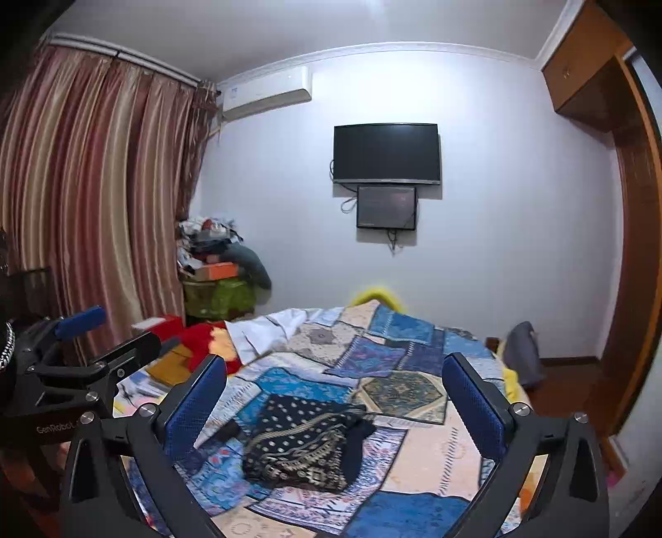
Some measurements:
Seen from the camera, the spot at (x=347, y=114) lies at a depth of 1.65 meters.
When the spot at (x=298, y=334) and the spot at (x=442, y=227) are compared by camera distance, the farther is the spot at (x=442, y=227).
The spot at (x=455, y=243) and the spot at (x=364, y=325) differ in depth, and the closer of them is the spot at (x=364, y=325).
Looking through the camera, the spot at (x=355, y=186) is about 1.74 meters away.
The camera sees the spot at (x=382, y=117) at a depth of 1.58 meters.
